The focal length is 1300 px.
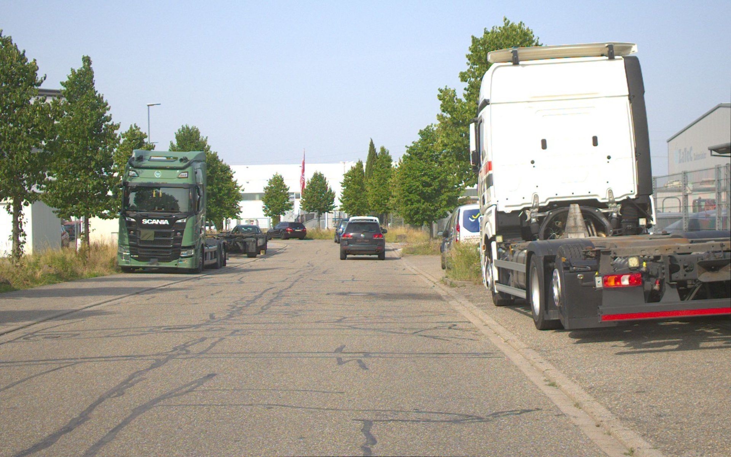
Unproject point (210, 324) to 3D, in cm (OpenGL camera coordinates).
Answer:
(-209, -137, -1792)

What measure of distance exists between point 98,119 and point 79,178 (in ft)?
6.01

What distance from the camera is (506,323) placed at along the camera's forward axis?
1749 cm

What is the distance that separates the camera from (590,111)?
64.9ft

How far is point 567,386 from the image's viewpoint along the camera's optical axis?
11049mm

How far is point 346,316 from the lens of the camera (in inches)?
750

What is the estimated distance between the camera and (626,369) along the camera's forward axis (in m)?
12.0

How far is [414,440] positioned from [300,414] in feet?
4.30

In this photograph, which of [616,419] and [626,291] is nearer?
[616,419]

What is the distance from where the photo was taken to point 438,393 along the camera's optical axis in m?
10.8

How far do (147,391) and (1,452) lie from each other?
2872mm

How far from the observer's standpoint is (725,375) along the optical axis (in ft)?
36.7

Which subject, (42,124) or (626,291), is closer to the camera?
(626,291)

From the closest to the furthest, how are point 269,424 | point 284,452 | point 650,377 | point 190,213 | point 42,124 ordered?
point 284,452, point 269,424, point 650,377, point 42,124, point 190,213

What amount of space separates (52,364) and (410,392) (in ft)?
14.5

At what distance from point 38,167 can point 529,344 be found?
19452mm

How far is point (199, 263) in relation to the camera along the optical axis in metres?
40.1

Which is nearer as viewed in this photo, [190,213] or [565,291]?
[565,291]

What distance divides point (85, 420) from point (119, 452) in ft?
4.46

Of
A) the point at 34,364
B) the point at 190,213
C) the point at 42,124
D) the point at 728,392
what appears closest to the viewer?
the point at 728,392

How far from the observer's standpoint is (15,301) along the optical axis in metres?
23.4

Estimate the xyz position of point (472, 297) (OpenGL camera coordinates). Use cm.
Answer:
(196, -130, -2333)

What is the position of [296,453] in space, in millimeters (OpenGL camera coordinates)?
(-415, -1420, -8114)
